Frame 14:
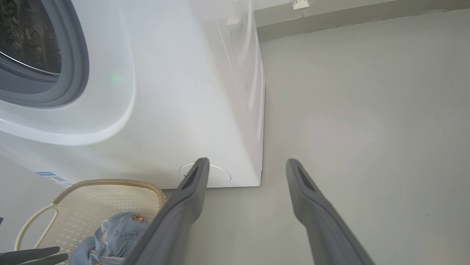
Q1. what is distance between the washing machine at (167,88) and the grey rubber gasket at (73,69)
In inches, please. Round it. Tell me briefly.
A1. approx 5 inches

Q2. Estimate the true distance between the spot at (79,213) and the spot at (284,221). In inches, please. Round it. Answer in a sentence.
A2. I get 18 inches.

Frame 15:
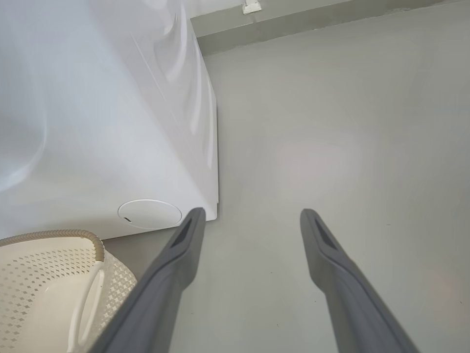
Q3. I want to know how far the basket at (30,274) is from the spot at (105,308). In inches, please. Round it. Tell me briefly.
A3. Estimated: 10 inches.

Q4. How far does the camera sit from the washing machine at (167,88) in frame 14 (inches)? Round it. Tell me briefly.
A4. Close to 9 inches.

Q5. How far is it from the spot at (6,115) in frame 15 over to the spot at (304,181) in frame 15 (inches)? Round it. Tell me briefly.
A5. Just about 18 inches.

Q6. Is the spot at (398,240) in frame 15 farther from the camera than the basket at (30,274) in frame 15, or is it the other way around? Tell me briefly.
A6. Looks like the basket at (30,274) in frame 15.

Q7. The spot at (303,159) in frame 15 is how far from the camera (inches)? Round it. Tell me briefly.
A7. About 20 inches from the camera.

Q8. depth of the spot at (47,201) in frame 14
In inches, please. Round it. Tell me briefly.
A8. Roughly 23 inches from the viewpoint.

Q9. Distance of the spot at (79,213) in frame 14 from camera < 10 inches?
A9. No.

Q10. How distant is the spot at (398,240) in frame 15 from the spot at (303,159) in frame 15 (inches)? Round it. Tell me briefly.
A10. roughly 9 inches

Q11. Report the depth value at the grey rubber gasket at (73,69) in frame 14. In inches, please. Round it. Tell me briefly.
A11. Approximately 10 inches.

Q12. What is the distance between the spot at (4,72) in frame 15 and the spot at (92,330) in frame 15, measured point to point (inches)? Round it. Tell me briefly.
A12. Just about 12 inches.

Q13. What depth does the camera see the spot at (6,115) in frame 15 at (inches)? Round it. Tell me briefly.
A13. 11 inches from the camera.

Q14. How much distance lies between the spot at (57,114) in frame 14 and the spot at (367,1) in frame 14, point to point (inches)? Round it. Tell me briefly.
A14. Close to 39 inches.

